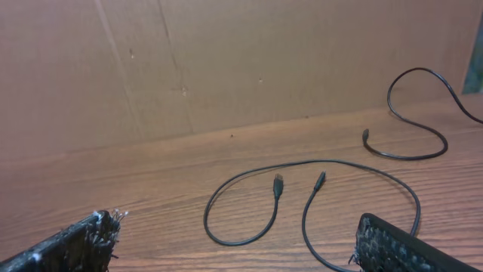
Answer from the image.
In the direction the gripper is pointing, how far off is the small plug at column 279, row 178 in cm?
26.7 cm
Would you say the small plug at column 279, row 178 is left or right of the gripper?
Right
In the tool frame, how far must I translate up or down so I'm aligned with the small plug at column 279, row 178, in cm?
Down 16.2 cm
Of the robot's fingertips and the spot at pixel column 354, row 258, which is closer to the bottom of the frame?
The spot at pixel column 354, row 258
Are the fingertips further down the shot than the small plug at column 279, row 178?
Yes
